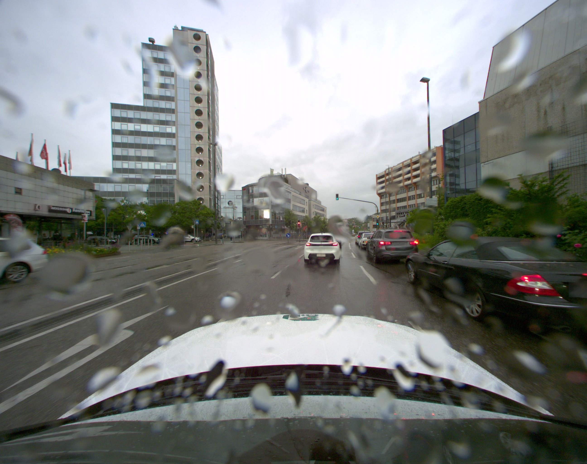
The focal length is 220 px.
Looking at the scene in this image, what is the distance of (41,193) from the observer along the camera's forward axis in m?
21.4

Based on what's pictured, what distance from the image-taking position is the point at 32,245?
735cm

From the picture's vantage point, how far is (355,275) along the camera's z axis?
24.7 feet

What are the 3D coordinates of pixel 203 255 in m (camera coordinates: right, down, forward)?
(-6.09, 1.57, 14.28)

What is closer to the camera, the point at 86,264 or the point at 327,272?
the point at 327,272

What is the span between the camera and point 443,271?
15.8 ft

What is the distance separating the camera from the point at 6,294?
21.7 feet

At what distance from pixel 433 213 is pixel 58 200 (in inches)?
1950

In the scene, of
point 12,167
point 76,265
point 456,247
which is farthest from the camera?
point 12,167

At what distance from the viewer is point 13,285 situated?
6.66 meters

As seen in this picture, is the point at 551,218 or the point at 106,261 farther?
the point at 106,261

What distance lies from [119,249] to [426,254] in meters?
18.7

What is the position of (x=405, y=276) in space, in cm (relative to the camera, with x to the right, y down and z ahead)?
(352, 148, 714)

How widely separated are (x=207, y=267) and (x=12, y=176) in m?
23.6

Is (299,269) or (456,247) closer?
(456,247)

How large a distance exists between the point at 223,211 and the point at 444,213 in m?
66.1

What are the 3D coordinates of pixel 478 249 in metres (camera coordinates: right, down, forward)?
(3.24, 0.33, 3.93)

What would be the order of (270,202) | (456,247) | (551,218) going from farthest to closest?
1. (270,202)
2. (551,218)
3. (456,247)

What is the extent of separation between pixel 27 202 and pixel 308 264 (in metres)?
27.4

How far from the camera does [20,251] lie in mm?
7025

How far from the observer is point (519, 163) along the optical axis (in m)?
14.5

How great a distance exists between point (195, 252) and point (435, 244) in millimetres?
16151

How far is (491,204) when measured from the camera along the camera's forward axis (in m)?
13.9
